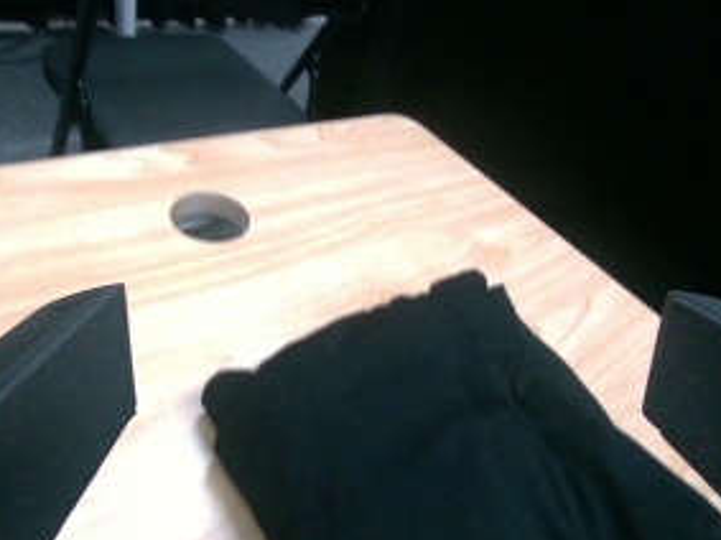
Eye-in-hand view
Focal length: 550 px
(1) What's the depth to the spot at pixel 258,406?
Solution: 215 mm
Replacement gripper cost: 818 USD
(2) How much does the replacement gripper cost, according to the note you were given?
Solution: 818 USD
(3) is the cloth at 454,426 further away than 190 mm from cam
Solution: yes
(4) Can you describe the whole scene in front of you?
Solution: I'm looking at a light wood-grain tabletop with a round hole in it and a dark, rumpled piece of fabric lying near the front. My black gripper fingers show at the left and right edges. Behind the table is a dark chair, and the area to the right is almost completely black.
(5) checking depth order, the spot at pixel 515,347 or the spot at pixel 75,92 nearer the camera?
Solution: the spot at pixel 515,347
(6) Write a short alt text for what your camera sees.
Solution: A dark piece of fabric lies on a light wood-grain table between two black gripper fingers.
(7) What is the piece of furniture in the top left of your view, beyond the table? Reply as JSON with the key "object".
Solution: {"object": "chair"}
